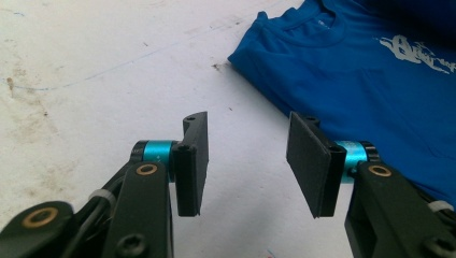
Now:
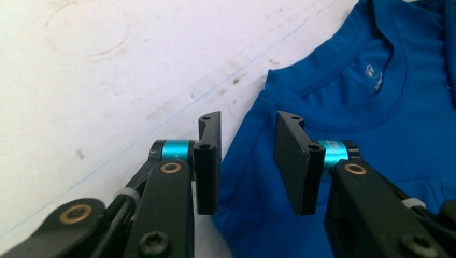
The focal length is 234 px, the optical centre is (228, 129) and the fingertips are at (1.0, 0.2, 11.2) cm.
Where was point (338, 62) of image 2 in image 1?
[301, 18]
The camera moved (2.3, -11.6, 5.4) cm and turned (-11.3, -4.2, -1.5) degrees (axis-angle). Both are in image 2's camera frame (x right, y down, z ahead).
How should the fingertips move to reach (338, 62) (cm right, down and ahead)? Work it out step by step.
Match in image 1: (301, 18)
Lens distortion: small
Corrected for the turn = (301, 18) rotated by (11.3, 4.2, 1.5) degrees = (335, -47)
Shift in y = -47 − 62 = -109 px
Pixels from centre = -47 − 129 = -176 px
Depth = (focal length × move down − pixels from centre × move ahead) / shift = (234 × (-11.6) − (-176) × 5.4) / (-109) = (-2714.4 − (-950.4)) / (-109) = -1764 / (-109) = 16.2 cm
Right of the camera = (x − centre x) × depth / focal length = (338 − 228) × 16.2 / 234 = 7.6 cm
Down from the camera = (y − centre y) × depth / focal length = (62 − 129) × 16.2 / 234 = -4.6 cm
Offset = (right, down, depth) − fingertips = (7.6, -4.6, 16.2) − (1.0, 0.2, 11.2) = (6.6, -4.8, 5.0) cm
Between the fingers? no
